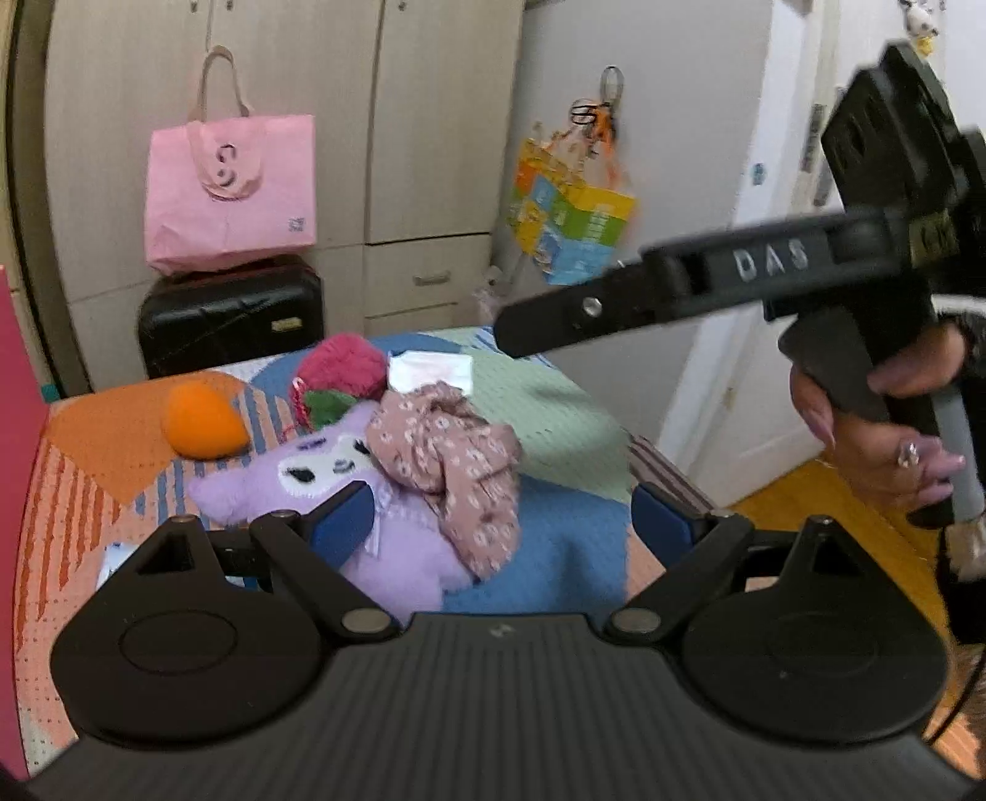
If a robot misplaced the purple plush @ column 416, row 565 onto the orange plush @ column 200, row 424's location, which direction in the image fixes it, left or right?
right
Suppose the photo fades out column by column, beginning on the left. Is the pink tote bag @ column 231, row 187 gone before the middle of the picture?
yes
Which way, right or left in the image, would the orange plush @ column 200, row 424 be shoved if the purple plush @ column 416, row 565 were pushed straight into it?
left
